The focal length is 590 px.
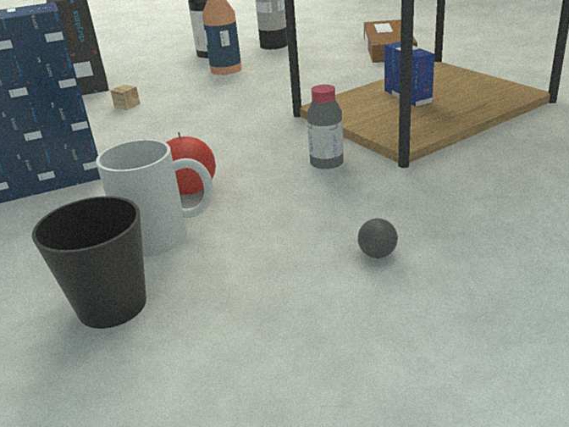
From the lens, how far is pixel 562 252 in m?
0.566

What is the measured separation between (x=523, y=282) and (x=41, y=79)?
0.579 m

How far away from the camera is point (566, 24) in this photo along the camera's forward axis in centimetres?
82.2

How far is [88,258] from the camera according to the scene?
18.83 inches

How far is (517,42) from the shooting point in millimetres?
1159

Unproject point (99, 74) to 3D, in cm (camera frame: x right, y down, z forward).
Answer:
(-33.5, -25.1, 107.8)

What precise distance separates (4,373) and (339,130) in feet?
1.496

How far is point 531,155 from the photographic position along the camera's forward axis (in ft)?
2.444

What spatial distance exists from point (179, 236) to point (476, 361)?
33.1 centimetres

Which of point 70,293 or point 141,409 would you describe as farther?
point 70,293

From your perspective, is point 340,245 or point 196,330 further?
point 340,245

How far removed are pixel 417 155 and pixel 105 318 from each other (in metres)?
0.440

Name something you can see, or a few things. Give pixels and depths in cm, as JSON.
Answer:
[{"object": "mug", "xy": [152, 190], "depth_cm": 58.8}, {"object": "cup", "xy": [101, 268], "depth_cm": 48.8}, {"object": "block", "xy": [125, 97], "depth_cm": 99.4}, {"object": "ball", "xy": [378, 238], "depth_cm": 56.0}]

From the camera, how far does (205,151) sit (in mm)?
704

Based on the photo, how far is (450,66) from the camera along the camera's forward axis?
102.3 cm

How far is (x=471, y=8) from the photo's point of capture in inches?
55.96

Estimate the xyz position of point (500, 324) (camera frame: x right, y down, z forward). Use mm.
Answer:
(183, 94, 490)
